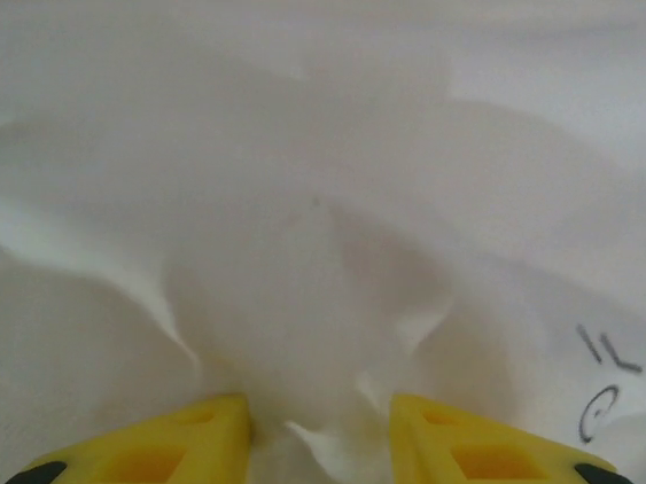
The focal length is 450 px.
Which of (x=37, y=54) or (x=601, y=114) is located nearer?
(x=37, y=54)

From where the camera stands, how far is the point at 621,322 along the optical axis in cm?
11.6

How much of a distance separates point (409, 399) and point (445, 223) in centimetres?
4.3

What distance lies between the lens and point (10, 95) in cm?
8.8

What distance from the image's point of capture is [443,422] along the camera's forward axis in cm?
7.8

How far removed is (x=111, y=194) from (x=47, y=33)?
3.5 cm

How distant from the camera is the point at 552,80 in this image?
11.8cm

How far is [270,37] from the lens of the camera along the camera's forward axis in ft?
0.333

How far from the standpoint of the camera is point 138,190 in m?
0.092

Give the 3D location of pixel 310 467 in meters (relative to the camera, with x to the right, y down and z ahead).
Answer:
(-0.003, 0.046, 0.091)

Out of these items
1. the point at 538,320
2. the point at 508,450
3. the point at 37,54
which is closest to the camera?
the point at 508,450

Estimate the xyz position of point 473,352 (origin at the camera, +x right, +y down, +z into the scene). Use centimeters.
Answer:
(3.5, 2.6, 10.6)

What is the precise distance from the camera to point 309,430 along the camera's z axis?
91mm

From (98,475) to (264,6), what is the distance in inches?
3.81

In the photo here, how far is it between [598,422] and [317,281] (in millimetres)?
80

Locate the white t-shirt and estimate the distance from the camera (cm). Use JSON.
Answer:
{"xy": [318, 204], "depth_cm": 10.1}

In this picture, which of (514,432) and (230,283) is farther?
(230,283)

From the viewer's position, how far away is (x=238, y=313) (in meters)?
0.095
